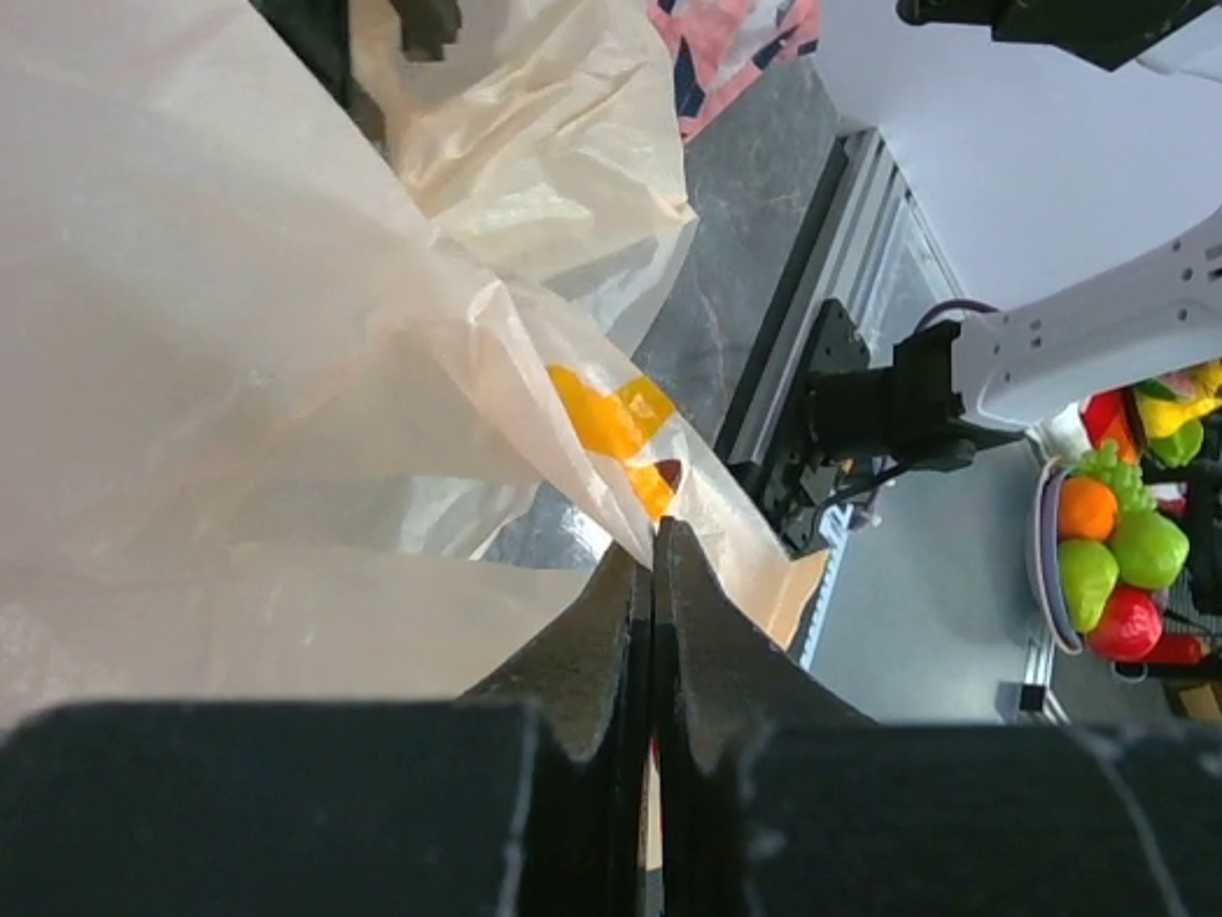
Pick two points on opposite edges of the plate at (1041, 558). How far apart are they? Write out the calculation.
Real span ≈ 19.1 cm
Edges: (1042, 470), (1059, 649)
Apparent span = √((1059 - 1042)² + (649 - 470)²) = 180 px
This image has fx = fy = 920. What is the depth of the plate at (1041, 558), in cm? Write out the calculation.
Distance = focal length × real span / apparent span = 920 × 19.1 / 180 = 97.6 cm
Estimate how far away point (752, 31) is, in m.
0.554
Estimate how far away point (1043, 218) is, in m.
0.839
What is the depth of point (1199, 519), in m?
3.790
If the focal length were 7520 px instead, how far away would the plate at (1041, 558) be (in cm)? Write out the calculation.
Distance = focal length × real span / apparent span = 7520 × 19.1 / 180 = 798.0 cm
